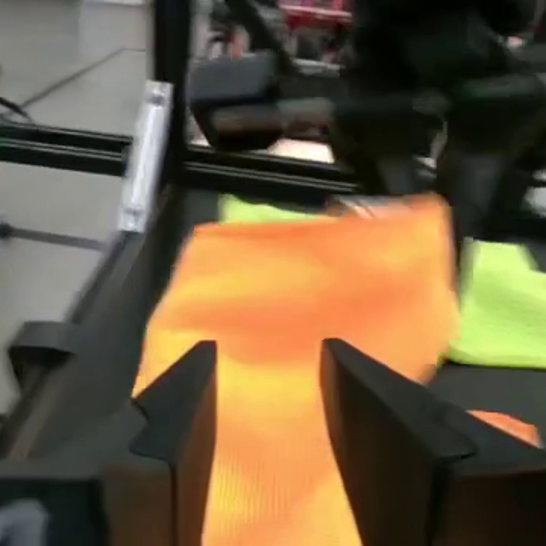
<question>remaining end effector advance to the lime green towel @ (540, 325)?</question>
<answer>Roughly 22.8 cm</answer>
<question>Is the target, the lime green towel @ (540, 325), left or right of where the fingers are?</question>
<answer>Right</answer>
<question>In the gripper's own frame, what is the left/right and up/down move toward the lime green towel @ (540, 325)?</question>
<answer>Right 22.4 cm, down 10.5 cm</answer>
